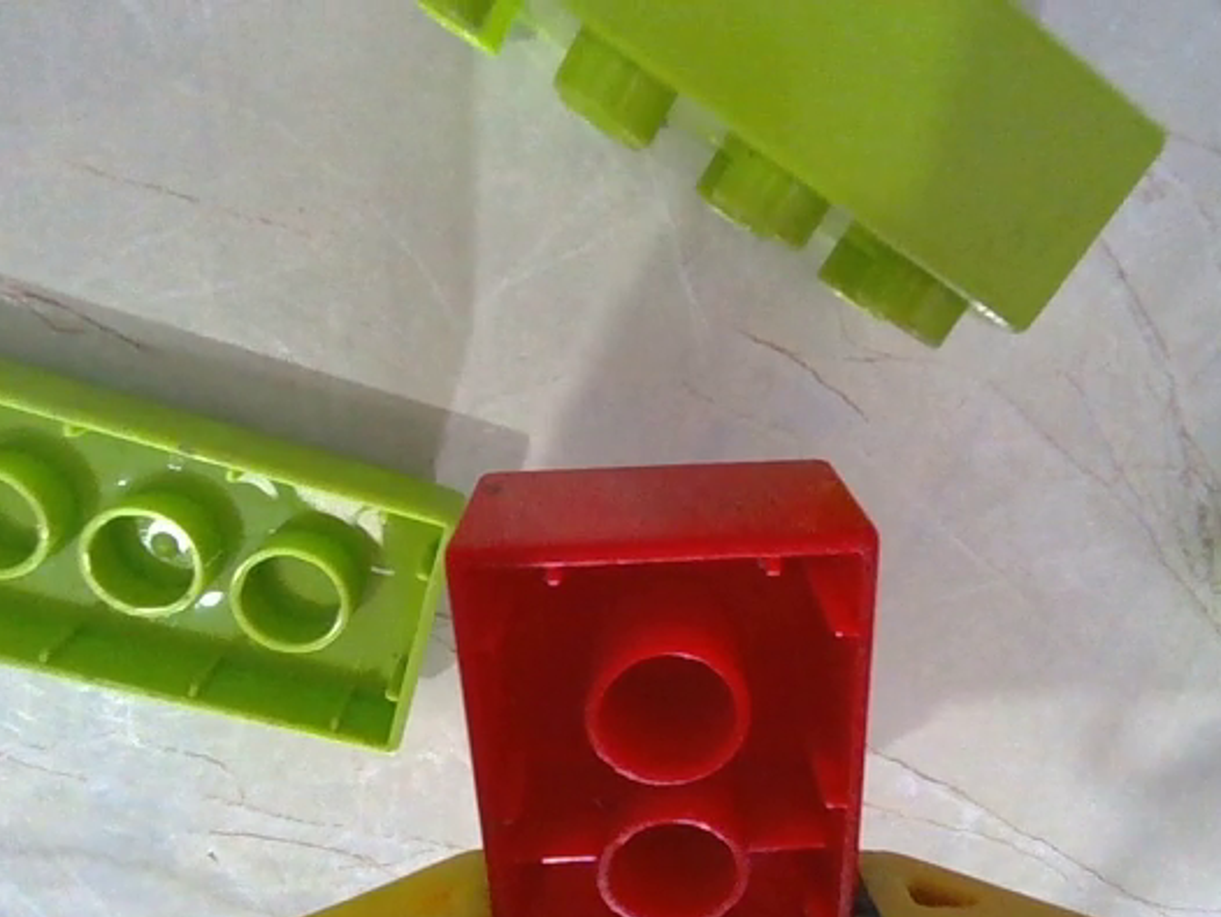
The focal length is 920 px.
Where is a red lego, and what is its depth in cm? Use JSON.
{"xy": [667, 744], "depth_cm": 7.6}
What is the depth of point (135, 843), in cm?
12.6
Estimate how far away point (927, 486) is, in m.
0.12
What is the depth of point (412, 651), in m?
0.10
